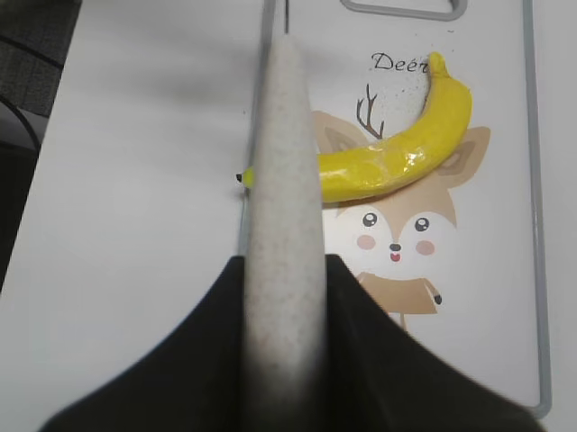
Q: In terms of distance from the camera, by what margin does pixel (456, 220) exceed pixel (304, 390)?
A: The gap is 24.4 cm.
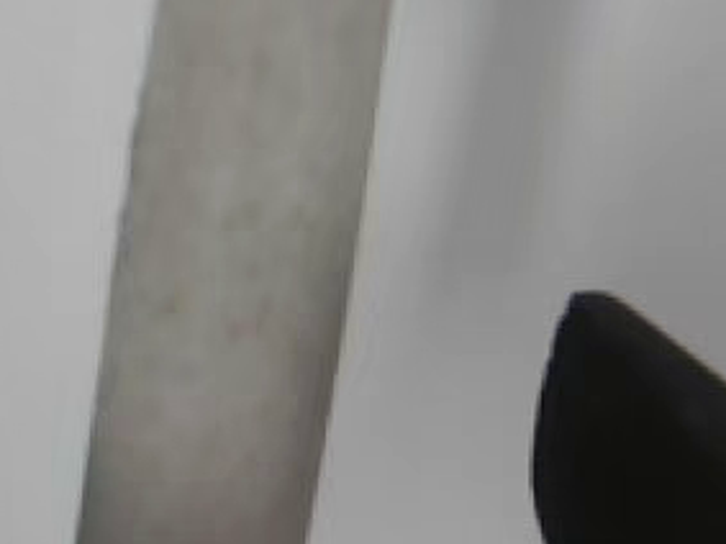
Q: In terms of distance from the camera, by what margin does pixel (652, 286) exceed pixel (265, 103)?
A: The gap is 16.2 cm.
